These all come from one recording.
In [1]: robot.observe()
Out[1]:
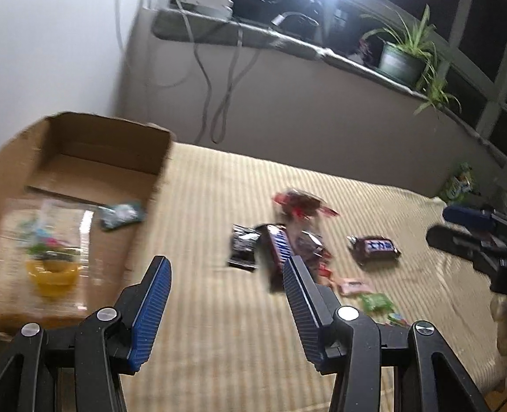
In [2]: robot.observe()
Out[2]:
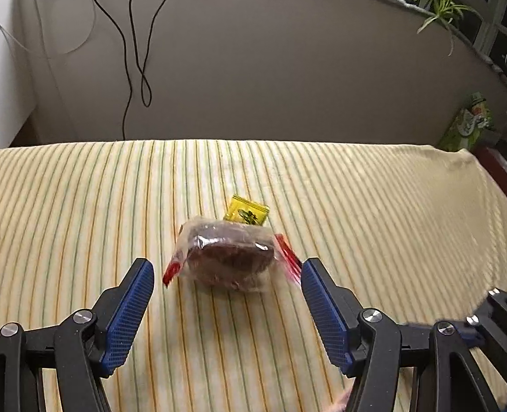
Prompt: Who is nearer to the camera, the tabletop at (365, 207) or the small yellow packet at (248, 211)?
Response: The small yellow packet sits closer.

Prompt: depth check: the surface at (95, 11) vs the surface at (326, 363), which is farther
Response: Looks like the surface at (95, 11).

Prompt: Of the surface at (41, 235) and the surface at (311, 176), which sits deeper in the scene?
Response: The surface at (311, 176) lies farther out.

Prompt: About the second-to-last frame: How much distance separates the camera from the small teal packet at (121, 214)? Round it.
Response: It's roughly 24 cm from the lens.

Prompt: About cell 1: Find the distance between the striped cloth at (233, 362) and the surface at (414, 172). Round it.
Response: Roughly 94 cm in a straight line.

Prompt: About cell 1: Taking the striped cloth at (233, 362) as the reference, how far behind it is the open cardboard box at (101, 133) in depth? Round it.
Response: Roughly 10 cm.

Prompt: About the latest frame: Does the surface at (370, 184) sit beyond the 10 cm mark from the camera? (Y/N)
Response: Y

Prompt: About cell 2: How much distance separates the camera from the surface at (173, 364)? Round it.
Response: Roughly 12 cm from the viewpoint.

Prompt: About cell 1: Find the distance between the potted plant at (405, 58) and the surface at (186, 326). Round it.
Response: I get 88 cm.

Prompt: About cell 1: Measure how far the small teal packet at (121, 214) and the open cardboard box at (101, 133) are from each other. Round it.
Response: About 12 cm apart.

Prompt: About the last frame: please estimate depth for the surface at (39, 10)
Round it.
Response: About 27 cm.

